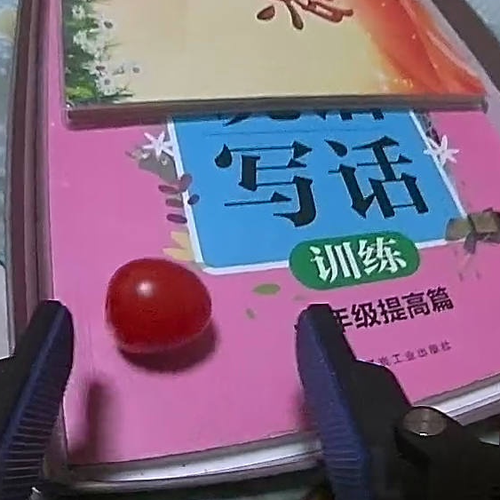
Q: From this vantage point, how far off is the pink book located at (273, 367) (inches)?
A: Approximately 6.2 inches.
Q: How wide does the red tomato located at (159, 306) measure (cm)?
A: My estimate is 2.7 centimeters.
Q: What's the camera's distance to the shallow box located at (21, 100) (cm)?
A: Maybe 18.8 centimeters.
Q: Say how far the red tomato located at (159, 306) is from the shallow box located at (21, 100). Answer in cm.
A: Straight line: 9.6 centimeters.
